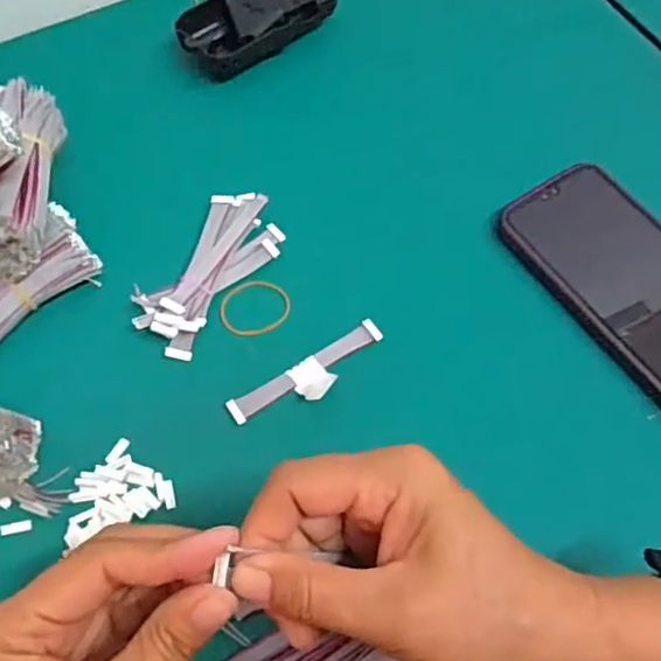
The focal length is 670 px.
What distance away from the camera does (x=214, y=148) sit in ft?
1.64

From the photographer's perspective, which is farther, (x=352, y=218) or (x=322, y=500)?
(x=352, y=218)

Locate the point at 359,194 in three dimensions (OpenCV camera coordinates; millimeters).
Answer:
(21, -102, 499)

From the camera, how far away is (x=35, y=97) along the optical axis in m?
0.35

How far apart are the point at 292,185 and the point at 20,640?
371 millimetres

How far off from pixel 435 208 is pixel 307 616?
0.34 m

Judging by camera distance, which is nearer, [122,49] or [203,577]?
[203,577]

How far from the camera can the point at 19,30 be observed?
458 millimetres

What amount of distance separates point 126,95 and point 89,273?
0.18 m

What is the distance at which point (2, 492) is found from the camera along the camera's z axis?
1.036ft

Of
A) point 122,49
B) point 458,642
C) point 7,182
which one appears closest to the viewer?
point 458,642

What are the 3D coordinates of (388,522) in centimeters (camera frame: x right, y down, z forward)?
(1.9, 6.4, 22.3)

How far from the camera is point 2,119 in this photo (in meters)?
0.32

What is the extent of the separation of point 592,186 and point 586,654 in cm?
26.8

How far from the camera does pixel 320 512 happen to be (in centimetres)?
22.5

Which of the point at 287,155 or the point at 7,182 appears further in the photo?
the point at 287,155

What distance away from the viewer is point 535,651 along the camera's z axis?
0.21m

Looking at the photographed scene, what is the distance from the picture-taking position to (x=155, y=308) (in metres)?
0.36

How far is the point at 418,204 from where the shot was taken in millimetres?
487

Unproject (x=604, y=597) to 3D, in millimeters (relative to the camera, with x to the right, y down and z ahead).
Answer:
(94, 91, 228)

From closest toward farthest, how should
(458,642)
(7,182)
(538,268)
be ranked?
(458,642) → (7,182) → (538,268)

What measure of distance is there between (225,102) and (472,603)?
1.311 ft

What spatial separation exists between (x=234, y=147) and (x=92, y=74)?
110 millimetres
